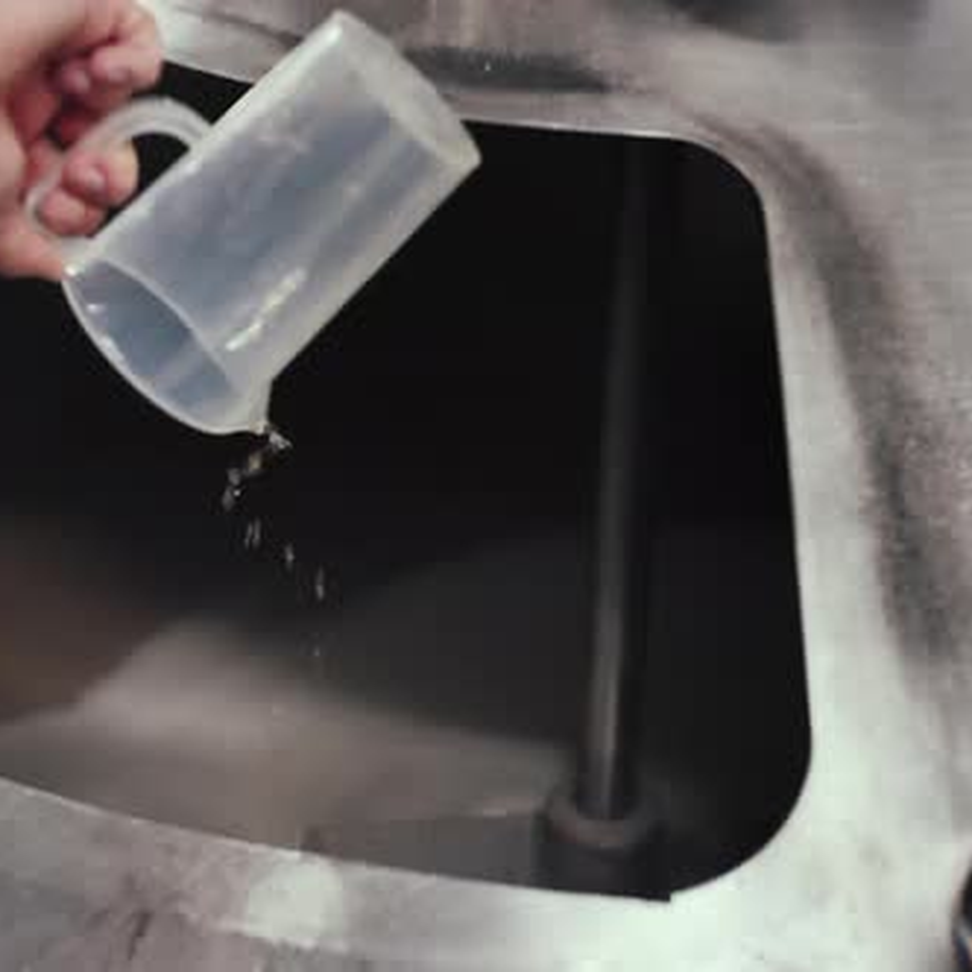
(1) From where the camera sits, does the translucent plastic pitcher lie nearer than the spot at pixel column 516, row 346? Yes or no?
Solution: yes
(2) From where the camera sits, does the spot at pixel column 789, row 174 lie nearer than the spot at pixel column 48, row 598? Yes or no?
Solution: yes
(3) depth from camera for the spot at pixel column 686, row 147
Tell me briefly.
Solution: Somewhere near 1.36 m.
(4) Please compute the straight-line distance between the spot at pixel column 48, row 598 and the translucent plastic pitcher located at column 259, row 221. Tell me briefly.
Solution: 0.54 m
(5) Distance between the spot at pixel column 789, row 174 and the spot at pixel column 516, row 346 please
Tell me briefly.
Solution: approx 0.29 m
